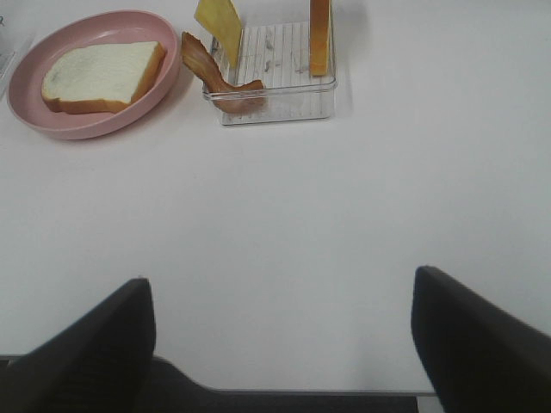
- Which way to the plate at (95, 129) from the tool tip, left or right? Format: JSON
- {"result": "left"}
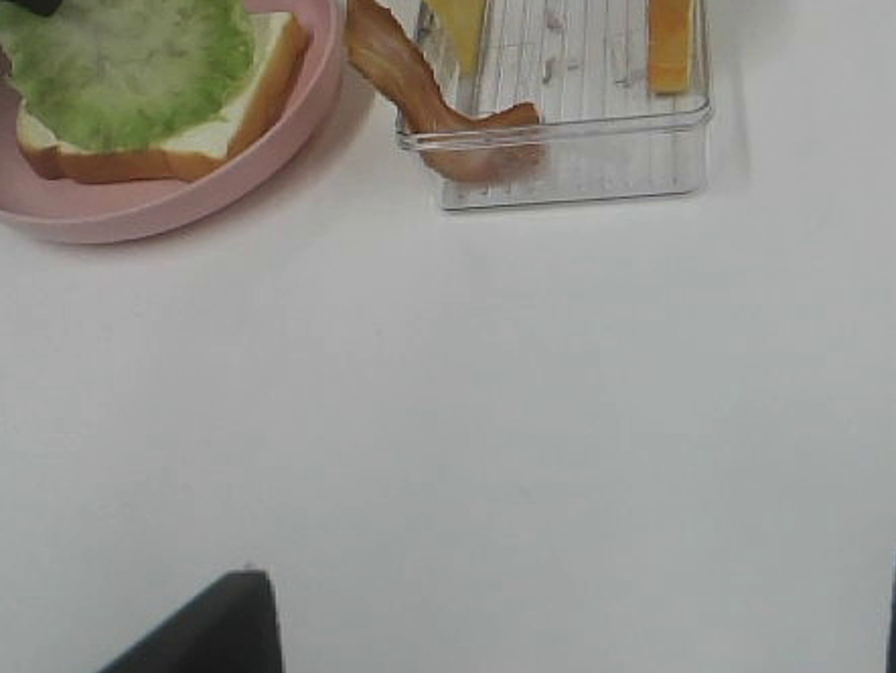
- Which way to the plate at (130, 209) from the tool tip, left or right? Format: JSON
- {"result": "left"}
